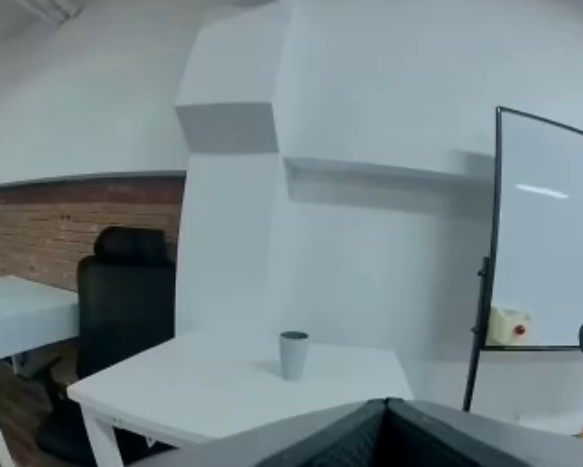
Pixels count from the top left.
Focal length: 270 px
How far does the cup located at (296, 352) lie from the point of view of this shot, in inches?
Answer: Approx. 26.3 in.
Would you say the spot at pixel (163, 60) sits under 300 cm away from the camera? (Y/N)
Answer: Y.
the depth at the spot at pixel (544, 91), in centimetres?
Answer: Approx. 87.0 cm.
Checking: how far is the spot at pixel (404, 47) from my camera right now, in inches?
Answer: Approx. 41.2 in.
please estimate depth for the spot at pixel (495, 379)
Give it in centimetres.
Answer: Approx. 92.0 cm.
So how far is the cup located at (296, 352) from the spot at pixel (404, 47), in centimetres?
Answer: Approx. 129.1 cm.
